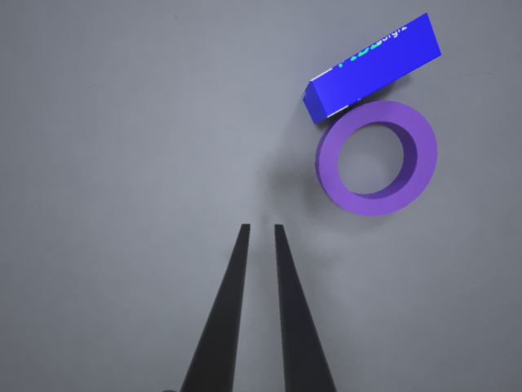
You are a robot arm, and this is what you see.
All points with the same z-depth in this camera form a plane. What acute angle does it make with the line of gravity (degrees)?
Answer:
76°
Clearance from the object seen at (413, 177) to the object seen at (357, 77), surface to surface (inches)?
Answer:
0.2 inches
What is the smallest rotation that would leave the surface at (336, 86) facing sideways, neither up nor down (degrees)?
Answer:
90°
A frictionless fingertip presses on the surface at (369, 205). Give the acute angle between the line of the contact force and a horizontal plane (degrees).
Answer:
90°
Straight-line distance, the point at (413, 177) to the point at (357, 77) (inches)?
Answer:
4.6 inches
